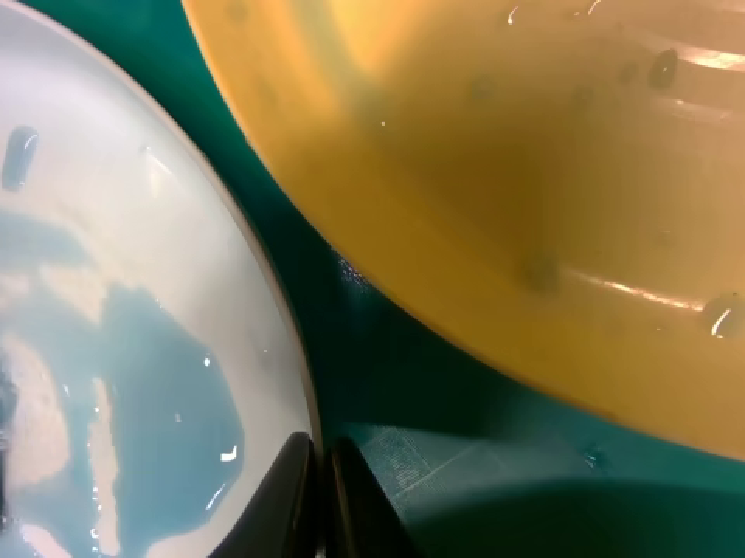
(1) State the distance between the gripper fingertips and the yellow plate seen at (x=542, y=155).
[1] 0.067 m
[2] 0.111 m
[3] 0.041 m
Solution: [1]
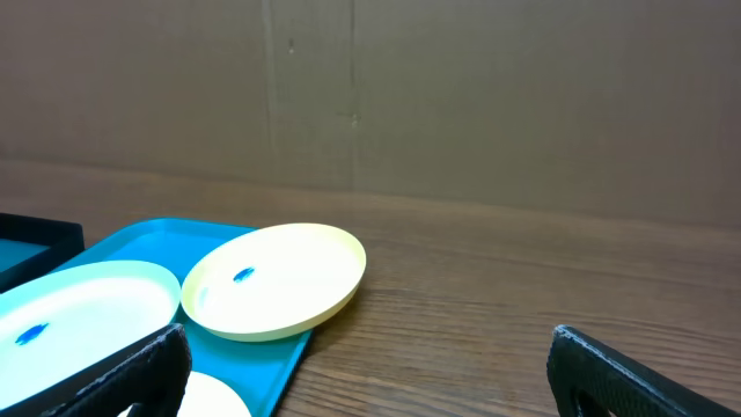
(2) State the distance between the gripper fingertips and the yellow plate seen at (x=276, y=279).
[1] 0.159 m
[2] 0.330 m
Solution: [2]
